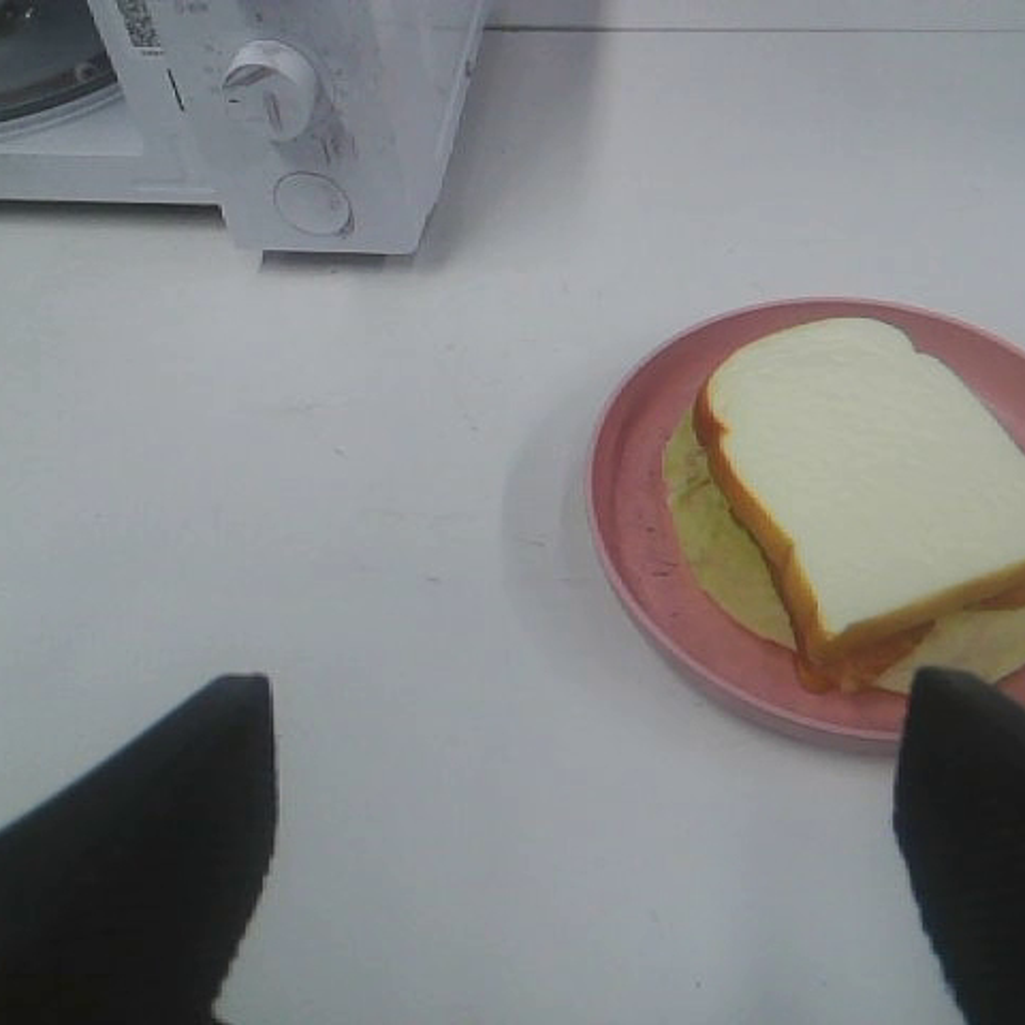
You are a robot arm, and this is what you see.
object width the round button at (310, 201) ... 35mm
